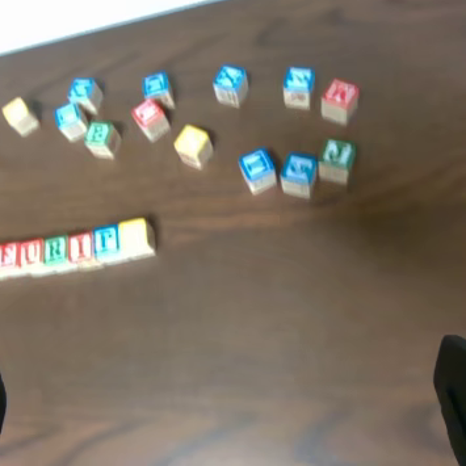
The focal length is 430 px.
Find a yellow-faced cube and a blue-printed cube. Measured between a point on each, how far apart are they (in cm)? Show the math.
Yellow-faced cube: pixel (193, 146), depth ≈ 47.3 cm
Blue-printed cube: pixel (231, 78), depth ≈ 49.5 cm
Difference across the image ≈ 9.4 cm
Depth difference = 49.5 - 47.3 = 2.2 cm
Straight-line distance = √(difference across the image² + depth difference²) = √(9.4² + 2.2²) = 9.7 cm
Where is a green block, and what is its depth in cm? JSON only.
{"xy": [339, 151], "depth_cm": 43.1}
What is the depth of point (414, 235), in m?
0.412
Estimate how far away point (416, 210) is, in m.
0.421
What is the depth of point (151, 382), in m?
0.419
